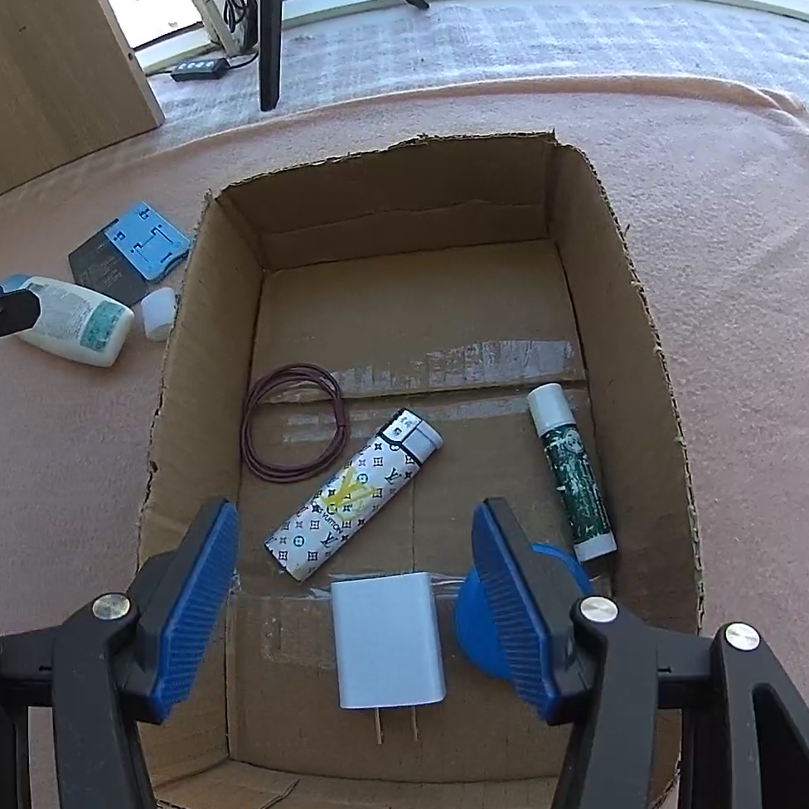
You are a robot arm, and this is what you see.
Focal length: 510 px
- If the green-and-white tube slid into the white charger, which way would the white charger get knocked from the camera's view, right or left?
- left
- Is a leftward sweep from the image centre the one that risks meeting the green-and-white tube?
- no
- Suppose the lens faces south horizontally: is the cardboard box at (657, 381) more to the east or west of the image centre?
- west
